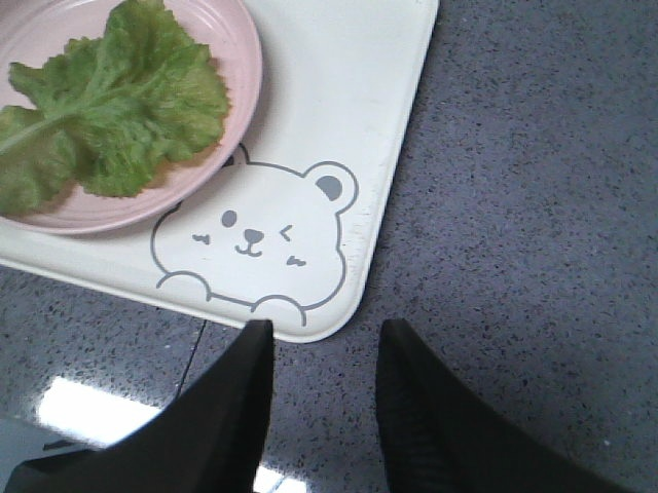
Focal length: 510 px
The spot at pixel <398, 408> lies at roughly 97 millimeters from the camera.
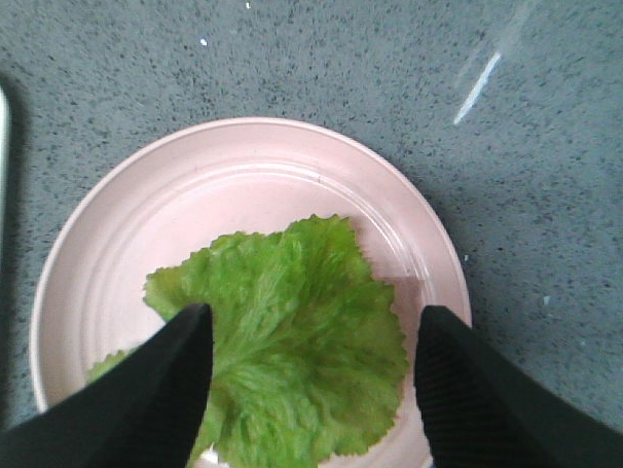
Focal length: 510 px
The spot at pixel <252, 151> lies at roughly 265 millimeters from the camera.
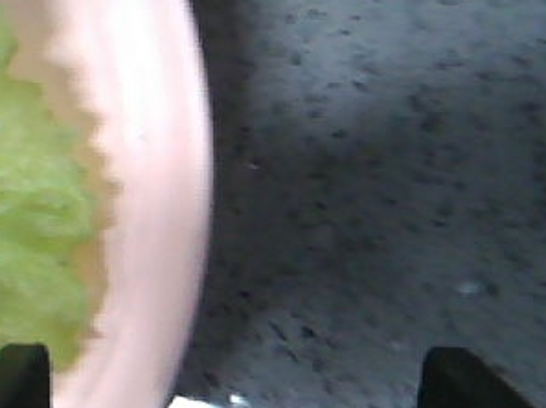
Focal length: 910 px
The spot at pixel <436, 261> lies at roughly 174 millimeters from the camera.
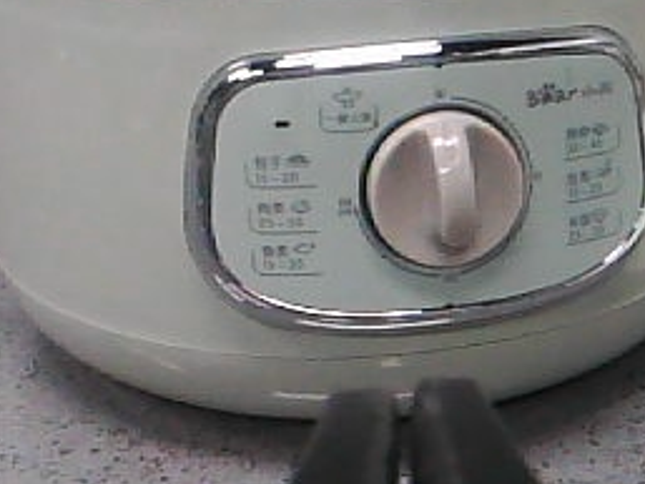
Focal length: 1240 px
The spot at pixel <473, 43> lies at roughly 295 millimeters from the camera.
